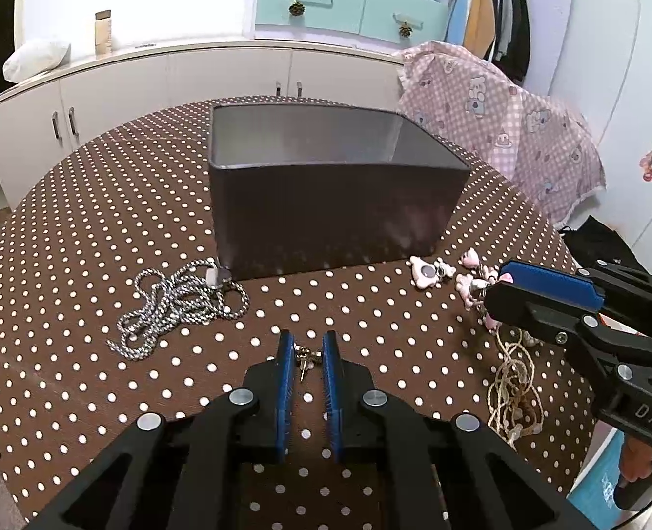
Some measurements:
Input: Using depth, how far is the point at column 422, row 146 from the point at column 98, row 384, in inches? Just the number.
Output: 9.3
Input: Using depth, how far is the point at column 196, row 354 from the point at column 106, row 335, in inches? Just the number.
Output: 2.0
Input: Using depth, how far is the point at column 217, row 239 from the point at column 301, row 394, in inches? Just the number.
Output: 3.2
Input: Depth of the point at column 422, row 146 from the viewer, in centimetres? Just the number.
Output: 19.4
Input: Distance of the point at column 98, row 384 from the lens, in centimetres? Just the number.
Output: 9.8
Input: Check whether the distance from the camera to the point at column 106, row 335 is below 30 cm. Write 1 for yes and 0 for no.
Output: 1
